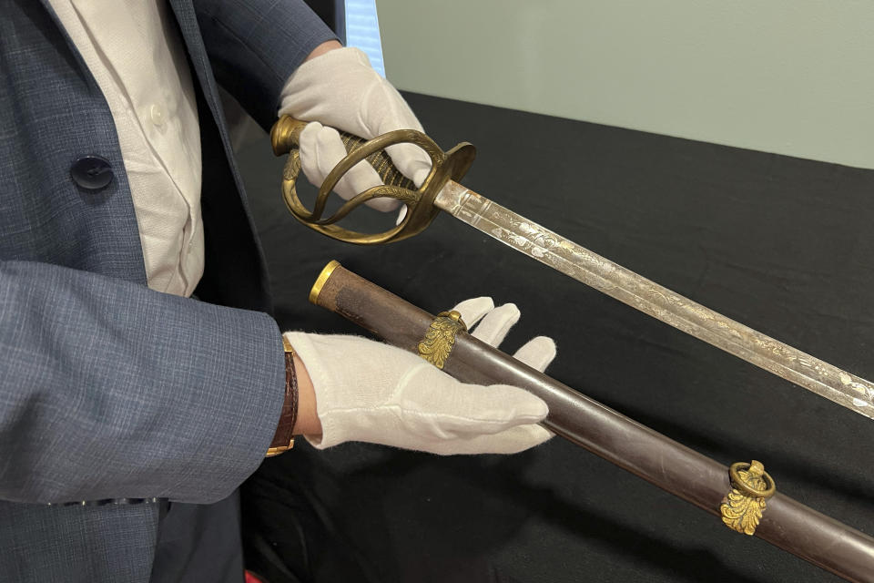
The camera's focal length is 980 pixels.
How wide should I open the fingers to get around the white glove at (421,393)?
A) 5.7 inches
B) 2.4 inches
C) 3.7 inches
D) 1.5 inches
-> C) 3.7 inches
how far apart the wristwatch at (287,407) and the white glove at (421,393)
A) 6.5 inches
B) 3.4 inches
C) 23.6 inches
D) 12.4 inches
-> B) 3.4 inches
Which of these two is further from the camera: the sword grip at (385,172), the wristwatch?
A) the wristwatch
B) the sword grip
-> B) the sword grip
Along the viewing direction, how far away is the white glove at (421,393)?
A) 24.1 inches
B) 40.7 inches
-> A) 24.1 inches
